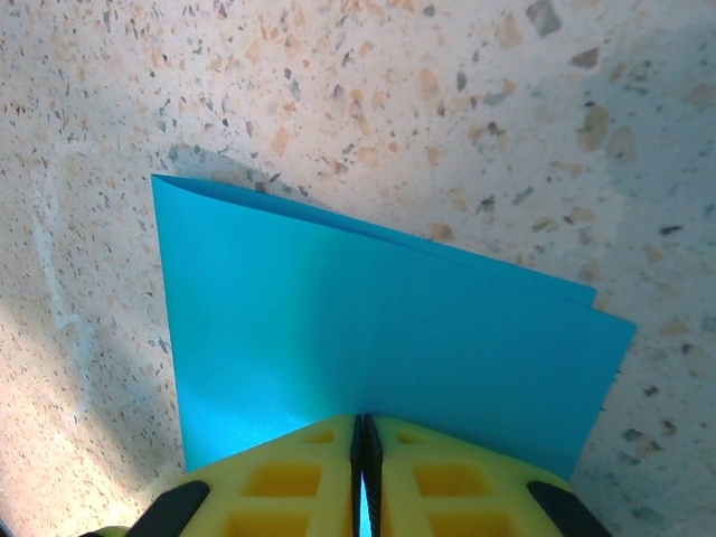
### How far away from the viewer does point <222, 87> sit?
9.0cm.

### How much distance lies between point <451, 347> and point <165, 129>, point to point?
8.3cm.

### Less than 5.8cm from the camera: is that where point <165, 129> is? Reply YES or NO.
NO.

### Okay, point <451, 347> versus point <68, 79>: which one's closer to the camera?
Point <451, 347>.

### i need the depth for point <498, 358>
7.1cm.

